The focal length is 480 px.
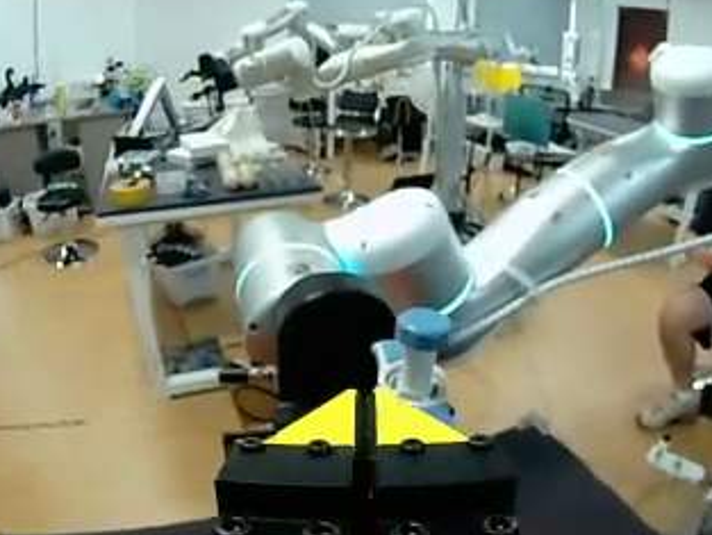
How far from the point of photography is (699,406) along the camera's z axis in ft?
5.049

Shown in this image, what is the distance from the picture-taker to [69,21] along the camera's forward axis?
11.486 ft

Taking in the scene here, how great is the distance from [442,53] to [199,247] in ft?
4.593

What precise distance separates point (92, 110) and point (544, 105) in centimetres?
301.5

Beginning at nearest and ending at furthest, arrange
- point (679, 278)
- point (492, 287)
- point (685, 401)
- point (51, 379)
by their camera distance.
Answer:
point (492, 287) → point (685, 401) → point (51, 379) → point (679, 278)

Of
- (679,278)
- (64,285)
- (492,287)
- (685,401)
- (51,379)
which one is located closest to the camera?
(492,287)

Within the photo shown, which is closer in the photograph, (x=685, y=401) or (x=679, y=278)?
(x=685, y=401)

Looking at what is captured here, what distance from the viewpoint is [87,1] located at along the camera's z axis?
3480mm

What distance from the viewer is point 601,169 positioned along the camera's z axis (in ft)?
1.518

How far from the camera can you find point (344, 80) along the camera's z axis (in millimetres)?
1368

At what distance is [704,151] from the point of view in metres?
0.434

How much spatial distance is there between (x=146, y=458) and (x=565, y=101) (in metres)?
3.678

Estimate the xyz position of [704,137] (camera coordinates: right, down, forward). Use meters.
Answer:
(0.394, -0.135, 0.428)

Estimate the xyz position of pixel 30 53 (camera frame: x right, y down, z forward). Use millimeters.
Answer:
(-3156, -1945, 3526)

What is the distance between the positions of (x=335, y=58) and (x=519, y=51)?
461.8cm

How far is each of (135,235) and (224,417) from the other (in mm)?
706

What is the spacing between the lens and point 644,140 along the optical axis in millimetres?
466

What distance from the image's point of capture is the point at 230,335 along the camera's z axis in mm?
2011

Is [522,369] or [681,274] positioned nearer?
[522,369]

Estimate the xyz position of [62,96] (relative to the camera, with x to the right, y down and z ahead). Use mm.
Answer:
(-2221, -1216, 2978)

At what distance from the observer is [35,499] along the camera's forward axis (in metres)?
1.134

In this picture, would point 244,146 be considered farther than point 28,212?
No

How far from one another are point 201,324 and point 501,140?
1754 mm
